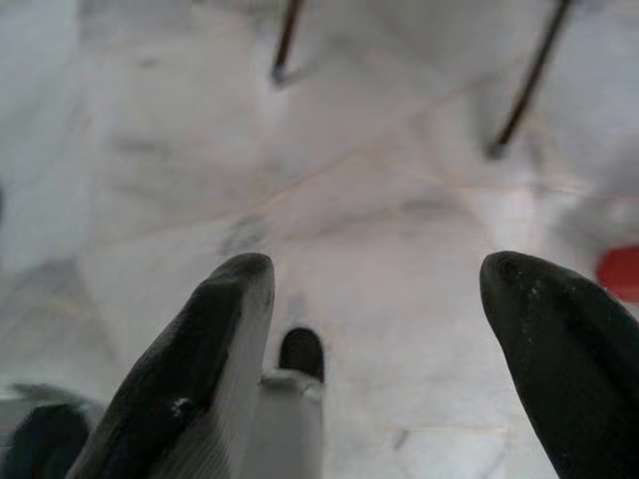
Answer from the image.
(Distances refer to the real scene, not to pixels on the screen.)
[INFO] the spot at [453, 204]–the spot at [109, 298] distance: 60.6 cm
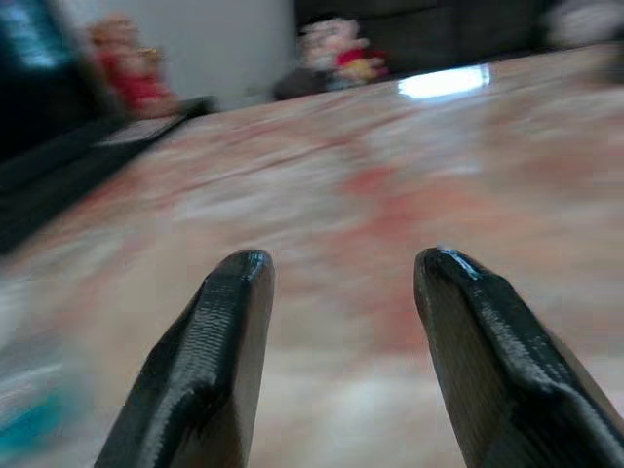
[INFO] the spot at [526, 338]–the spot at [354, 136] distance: 47.5 cm
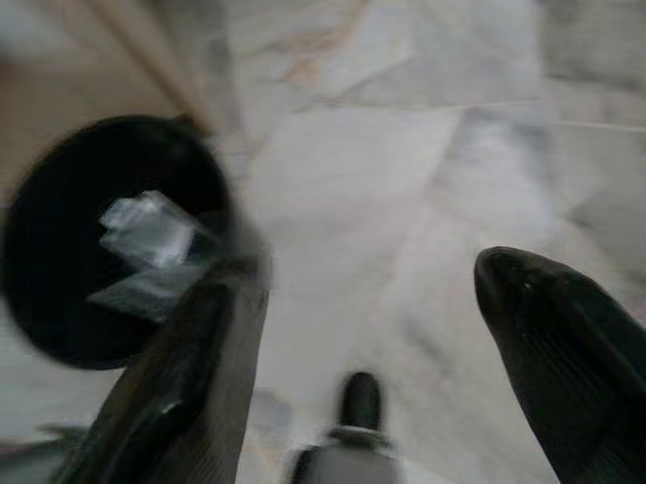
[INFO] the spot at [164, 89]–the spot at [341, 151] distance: 33.0 cm
